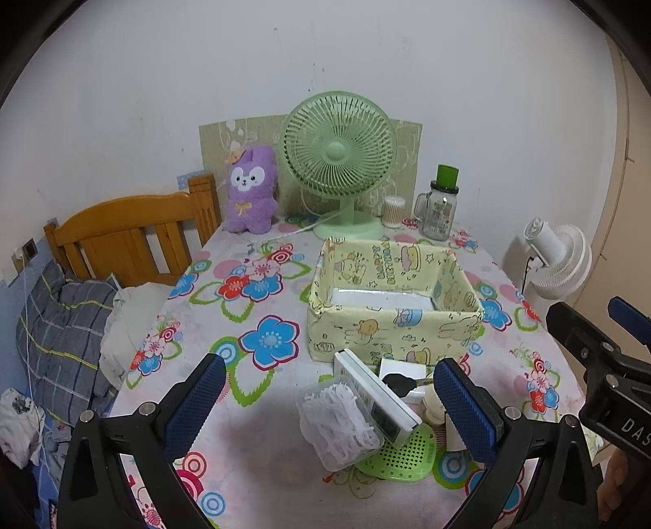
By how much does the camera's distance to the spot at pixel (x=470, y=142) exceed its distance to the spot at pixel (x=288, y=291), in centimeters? 13.6
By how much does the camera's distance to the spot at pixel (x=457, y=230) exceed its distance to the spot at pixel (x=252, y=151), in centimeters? 9.3
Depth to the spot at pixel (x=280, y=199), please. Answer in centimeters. 65.2
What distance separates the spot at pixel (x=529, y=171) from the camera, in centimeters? 58.1
